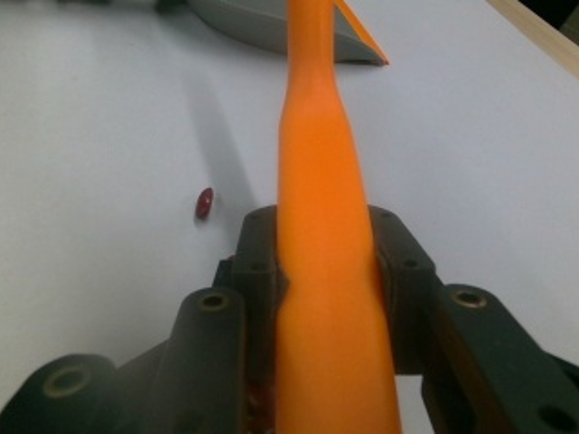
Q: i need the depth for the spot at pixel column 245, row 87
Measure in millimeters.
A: approx. 240mm
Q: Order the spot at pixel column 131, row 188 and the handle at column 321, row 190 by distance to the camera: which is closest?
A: the handle at column 321, row 190
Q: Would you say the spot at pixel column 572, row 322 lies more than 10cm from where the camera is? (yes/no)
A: yes
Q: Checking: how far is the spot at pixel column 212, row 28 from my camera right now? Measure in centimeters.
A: approx. 27.9cm
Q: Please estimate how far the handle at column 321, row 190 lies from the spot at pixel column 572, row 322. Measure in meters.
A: approx. 0.146m
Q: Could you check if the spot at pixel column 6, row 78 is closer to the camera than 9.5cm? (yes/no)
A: no
